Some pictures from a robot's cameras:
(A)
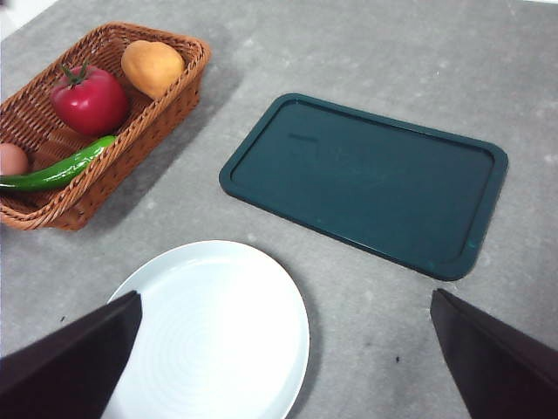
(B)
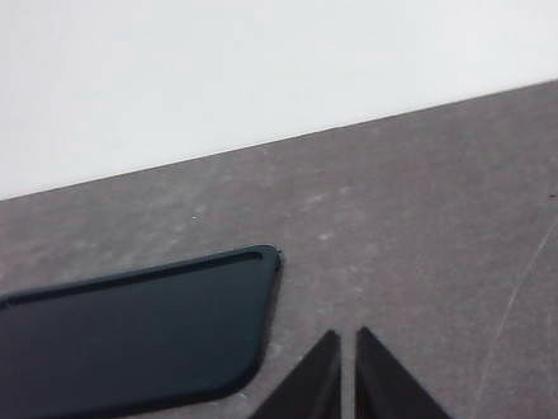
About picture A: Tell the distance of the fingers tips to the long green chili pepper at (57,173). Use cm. Something like 38.9 cm.
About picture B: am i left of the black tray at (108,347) no
